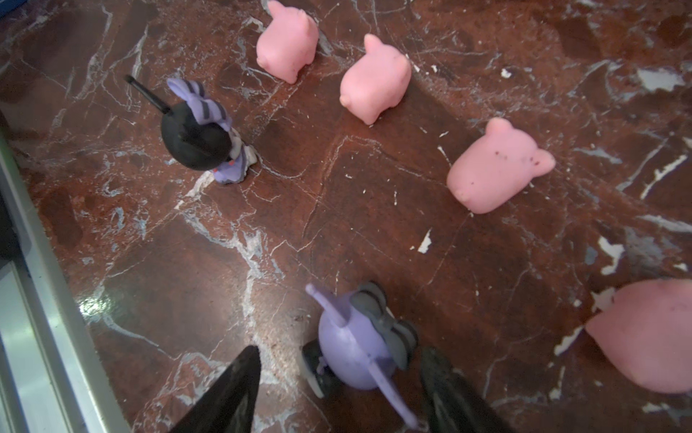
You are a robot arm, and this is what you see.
(1) remaining fingertip advance to the half-cropped black figurine near <205, 145>? Measure in cm. No need to be exact.
Solution: 6 cm
(2) How much left-right adjustment before the fingers are lined up with the purple figurine near <366, 343>? Measure in cm. No need to be exact.
Solution: right by 1 cm
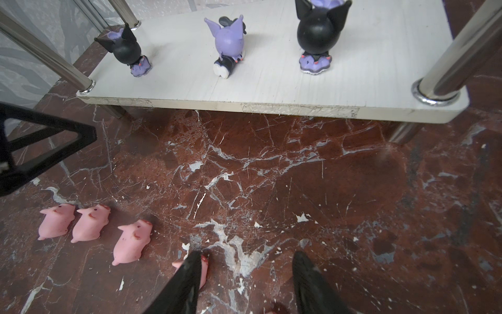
(3) remaining fingertip advance to the purple figurine near <229, 36>? Measure in cm. No need to be exact.
Solution: 17 cm
(4) How much left-right adjustment before the fingers are lined up with the pink pig near <135, 238>? Measure in cm. No need to be exact.
Solution: left by 13 cm
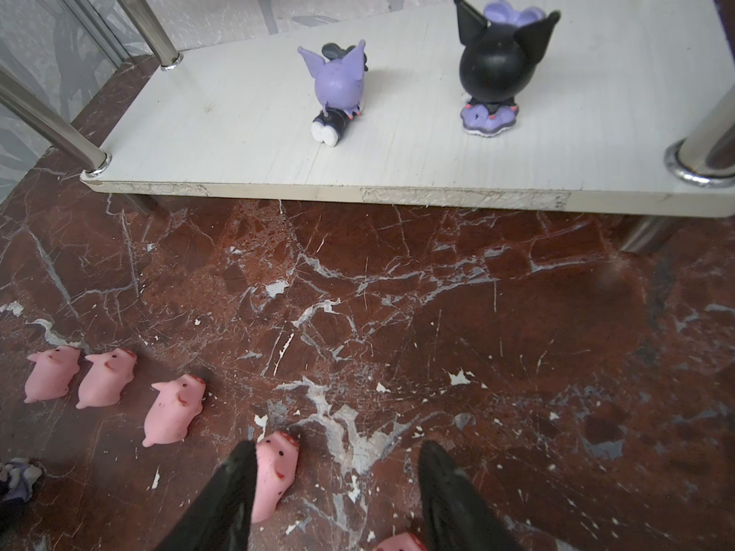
(5) remaining fingertip advance to the black figurine near <506, 37>? Measure in cm. No need to be exact.
Solution: 12 cm
(6) How much left-right adjustment before the fingers are lined up with the pink pig near <175, 408>? Measure in cm. No need to be exact.
Solution: left by 11 cm
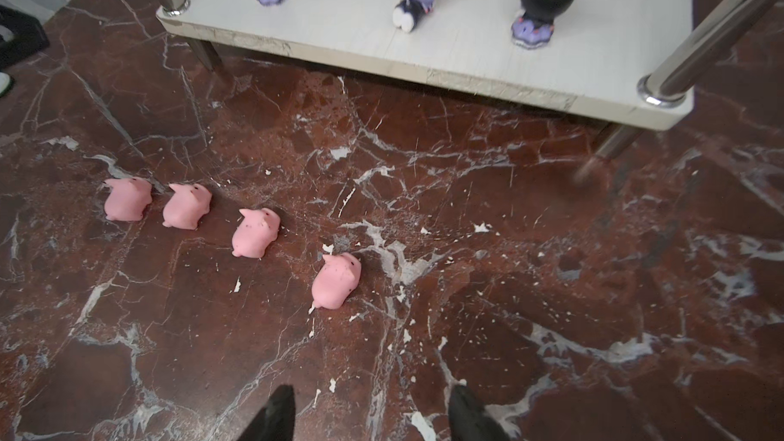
(7) remaining fingertip advance to the pink pig near <188, 206>? Measure in cm. No need to be exact.
Solution: 19 cm
(8) How much left-right adjustment before the fingers are lined up with the pink pig near <188, 206>? Measure in cm. No need to be exact.
Solution: left by 17 cm
